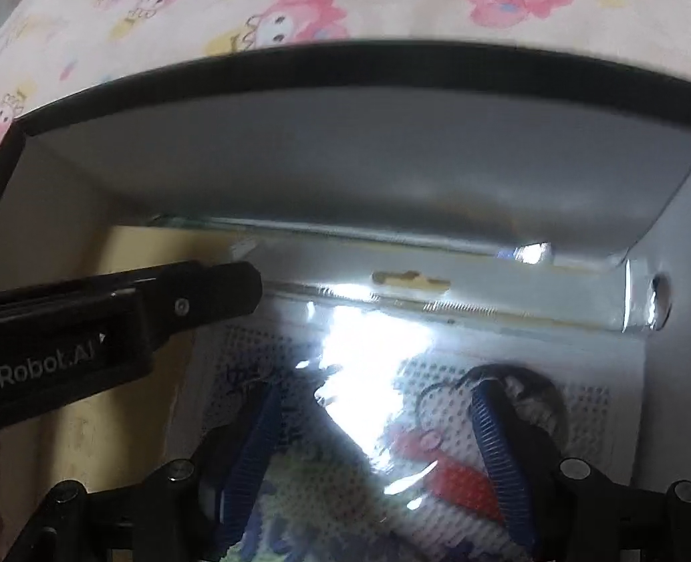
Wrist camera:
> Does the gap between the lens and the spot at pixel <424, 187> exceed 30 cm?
no
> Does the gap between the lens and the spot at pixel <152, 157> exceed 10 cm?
yes
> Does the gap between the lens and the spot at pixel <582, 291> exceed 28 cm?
no
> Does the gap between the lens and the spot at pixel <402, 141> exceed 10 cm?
yes
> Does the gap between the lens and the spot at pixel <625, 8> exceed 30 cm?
no
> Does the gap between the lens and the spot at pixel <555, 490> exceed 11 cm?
no
